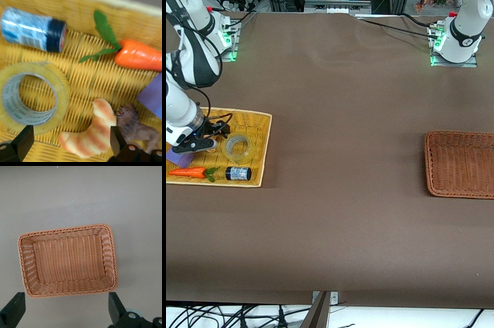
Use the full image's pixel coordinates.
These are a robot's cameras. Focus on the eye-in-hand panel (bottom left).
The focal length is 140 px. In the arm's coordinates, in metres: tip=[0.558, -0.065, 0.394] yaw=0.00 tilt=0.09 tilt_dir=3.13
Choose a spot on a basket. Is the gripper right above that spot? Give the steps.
Basket: at (67, 230)
Going straight down, the gripper lands at: (82, 249)
Gap right in the picture ≈ -0.046 m
Gap up in the picture ≈ 0.071 m
Picture right, in the arm's axes = (cos(yaw), sin(yaw)) = (cos(0.00), sin(0.00)) = (1.000, 0.000)
Picture up, in the arm's axes = (-sin(yaw), cos(yaw)) = (0.000, 1.000)
Move = gap right × picture right + gap up × picture up = -0.046 × (1.000, 0.000) + 0.071 × (0.000, 1.000) = (-0.046, 0.071) m
Target = tip + move = (0.558, -0.065) + (-0.046, 0.071) = (0.512, 0.006) m
Distance to move = √((-0.046)² + 0.071²) = 0.085 m
Lined up (within 0.02 m)? 0.085 ≥ 0.02, so no
